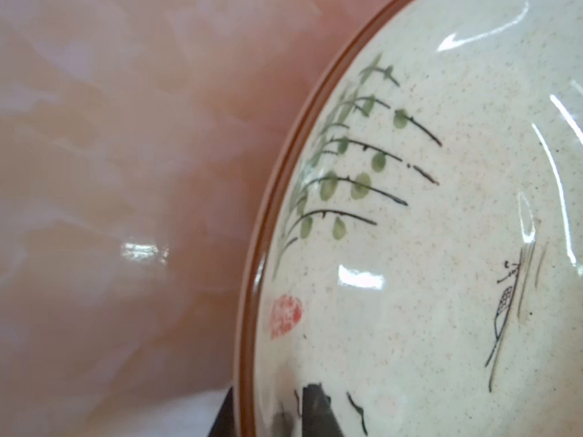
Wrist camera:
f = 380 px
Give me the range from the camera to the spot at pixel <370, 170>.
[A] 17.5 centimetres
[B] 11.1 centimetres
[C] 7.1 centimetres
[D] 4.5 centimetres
[B] 11.1 centimetres
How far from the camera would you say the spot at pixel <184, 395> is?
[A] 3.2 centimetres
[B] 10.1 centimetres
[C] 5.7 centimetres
[B] 10.1 centimetres
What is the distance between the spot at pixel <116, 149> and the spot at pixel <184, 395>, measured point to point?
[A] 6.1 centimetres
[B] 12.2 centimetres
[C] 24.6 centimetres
[A] 6.1 centimetres
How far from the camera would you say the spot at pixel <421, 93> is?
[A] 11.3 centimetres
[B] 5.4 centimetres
[A] 11.3 centimetres
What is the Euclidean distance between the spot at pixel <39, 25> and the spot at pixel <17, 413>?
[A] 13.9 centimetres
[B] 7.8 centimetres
[B] 7.8 centimetres
